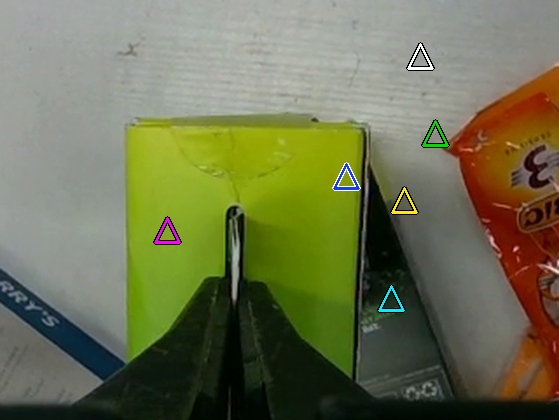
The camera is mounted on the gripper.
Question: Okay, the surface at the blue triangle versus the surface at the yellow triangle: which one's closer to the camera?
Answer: the surface at the blue triangle

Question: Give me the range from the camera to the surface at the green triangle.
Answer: 38.1 cm

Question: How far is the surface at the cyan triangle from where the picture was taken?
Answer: 33.7 cm

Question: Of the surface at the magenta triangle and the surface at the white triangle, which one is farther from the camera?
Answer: the surface at the white triangle

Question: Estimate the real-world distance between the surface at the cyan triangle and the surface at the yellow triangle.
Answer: 7.1 cm

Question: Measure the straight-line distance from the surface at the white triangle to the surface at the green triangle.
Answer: 4.3 cm

